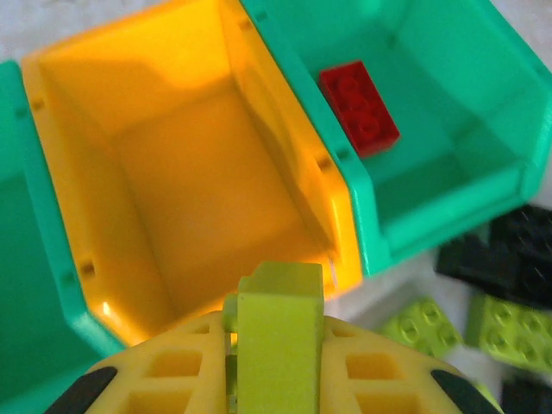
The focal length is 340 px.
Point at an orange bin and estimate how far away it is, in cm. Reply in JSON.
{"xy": [194, 172], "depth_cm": 23.8}
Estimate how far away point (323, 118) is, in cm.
16.1
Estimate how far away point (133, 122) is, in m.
0.242
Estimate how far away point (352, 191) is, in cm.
15.4
